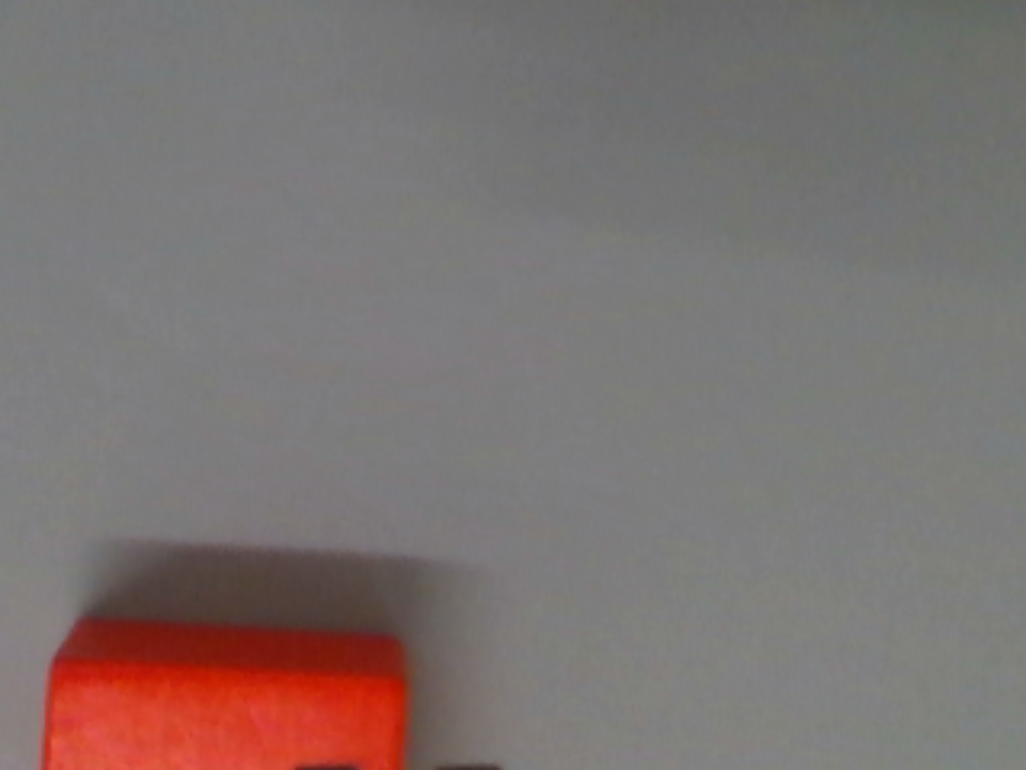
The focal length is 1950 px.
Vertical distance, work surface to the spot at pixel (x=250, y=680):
20 millimeters
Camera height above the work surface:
263 millimeters
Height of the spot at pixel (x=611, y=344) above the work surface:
0 millimeters
